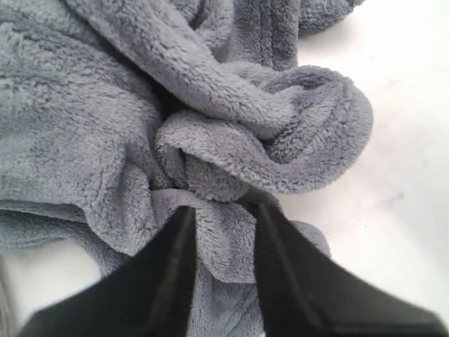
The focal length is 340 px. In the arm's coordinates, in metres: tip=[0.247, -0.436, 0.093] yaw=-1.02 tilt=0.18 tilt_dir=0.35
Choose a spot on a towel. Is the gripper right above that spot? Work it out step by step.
Towel: pixel (210, 106)
Where the gripper would land: (222, 196)
Gap right in the image ≈ -0.006 m
Gap up in the image ≈ 0.046 m
Image right, in the arm's axes = (cos(yaw), sin(yaw)) = (cos(-1.02), sin(-1.02)) = (0.523, -0.852)
Image up, in the arm's axes = (-sin(yaw), cos(yaw)) = (0.852, 0.523)
Move = gap right × image right + gap up × image up = -0.006 × (0.523, -0.852) + 0.046 × (0.852, 0.523) = (0.036, 0.029) m
Target = tip + move = (0.247, -0.436) + (0.036, 0.029) = (0.283, -0.407) m
Length of the move = √(0.036² + 0.029²) = 0.046 m
Lined up (within 0.02 m)? 0.046 ≥ 0.02, so no
